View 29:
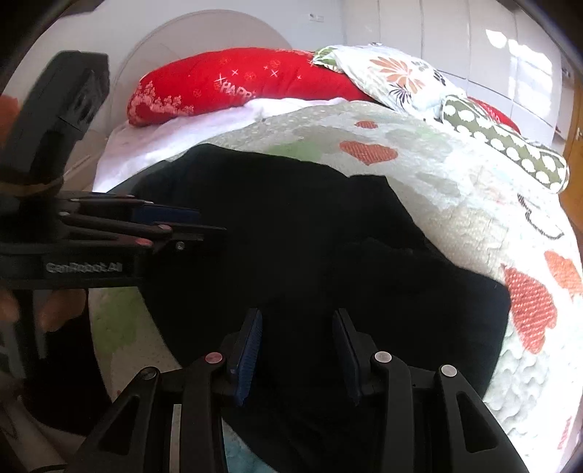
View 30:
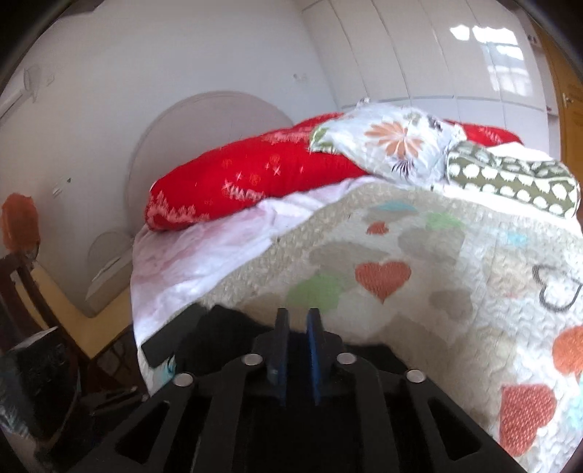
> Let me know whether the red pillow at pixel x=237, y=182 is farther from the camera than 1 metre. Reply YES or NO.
NO
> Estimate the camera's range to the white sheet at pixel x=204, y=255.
about 0.626 metres
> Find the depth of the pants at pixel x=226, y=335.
about 0.294 metres
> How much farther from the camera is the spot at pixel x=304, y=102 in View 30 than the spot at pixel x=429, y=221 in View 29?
1.571 metres
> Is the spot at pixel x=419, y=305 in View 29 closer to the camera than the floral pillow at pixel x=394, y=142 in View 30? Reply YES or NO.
YES
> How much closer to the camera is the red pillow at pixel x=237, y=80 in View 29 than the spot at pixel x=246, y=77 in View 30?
0.805 metres
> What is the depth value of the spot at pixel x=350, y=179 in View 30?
about 0.702 metres
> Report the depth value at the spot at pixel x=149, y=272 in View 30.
about 0.630 metres
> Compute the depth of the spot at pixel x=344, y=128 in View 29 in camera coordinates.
about 0.375 metres
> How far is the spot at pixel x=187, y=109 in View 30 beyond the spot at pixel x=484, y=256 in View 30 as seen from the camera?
about 0.902 metres
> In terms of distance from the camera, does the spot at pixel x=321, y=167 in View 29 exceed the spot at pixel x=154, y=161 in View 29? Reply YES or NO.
NO
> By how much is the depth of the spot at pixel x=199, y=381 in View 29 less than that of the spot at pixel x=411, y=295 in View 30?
0.228 metres
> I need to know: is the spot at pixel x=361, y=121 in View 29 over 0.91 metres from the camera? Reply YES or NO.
NO
